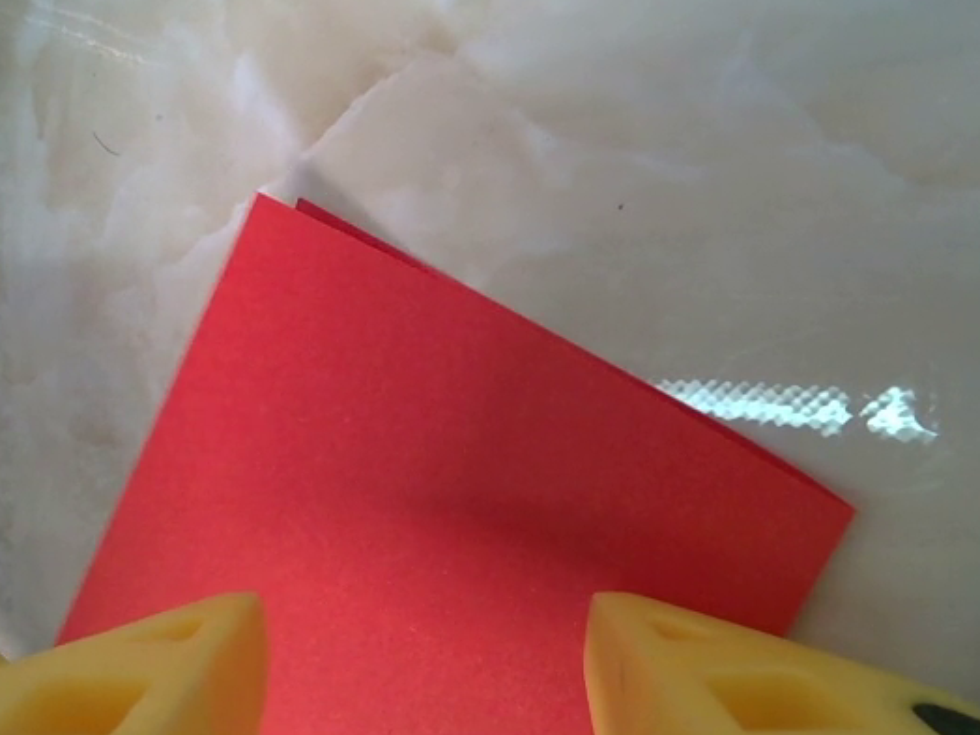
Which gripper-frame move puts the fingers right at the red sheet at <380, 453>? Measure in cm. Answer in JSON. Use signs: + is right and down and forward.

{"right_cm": -0.7, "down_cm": -1.0, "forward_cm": 2.5}

